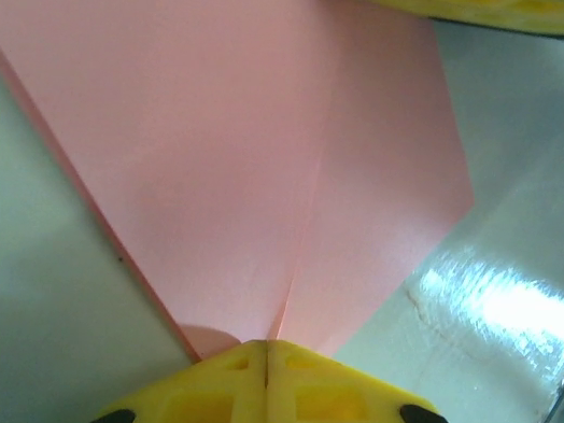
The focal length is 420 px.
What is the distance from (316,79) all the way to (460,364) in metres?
0.115

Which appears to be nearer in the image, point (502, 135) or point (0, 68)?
point (0, 68)

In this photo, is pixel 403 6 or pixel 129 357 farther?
pixel 403 6

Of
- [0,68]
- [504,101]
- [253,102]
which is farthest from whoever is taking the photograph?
[504,101]

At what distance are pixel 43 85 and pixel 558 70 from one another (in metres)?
0.175

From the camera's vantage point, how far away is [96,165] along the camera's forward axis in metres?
0.069

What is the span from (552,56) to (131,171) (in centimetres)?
15.9

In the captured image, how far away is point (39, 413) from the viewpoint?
0.228 ft

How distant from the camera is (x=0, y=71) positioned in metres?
0.059

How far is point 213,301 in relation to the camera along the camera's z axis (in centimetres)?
8.7

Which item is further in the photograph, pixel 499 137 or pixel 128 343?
pixel 499 137

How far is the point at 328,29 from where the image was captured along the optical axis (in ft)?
0.308

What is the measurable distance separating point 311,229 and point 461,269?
6.9cm

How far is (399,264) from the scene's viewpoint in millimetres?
122

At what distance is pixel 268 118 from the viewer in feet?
0.289

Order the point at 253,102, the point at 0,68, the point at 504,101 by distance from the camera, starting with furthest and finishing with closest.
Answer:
the point at 504,101 > the point at 253,102 > the point at 0,68

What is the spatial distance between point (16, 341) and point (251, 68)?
64 millimetres

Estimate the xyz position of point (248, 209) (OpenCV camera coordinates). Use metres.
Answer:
(-0.007, 0.000, 0.088)

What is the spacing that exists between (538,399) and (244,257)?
0.605 feet

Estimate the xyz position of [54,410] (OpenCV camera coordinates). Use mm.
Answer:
(-39, 34, 71)

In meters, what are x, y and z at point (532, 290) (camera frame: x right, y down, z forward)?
(0.103, 0.032, 0.178)

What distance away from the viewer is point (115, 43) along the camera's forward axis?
68 mm

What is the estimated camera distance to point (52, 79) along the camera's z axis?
0.207 feet
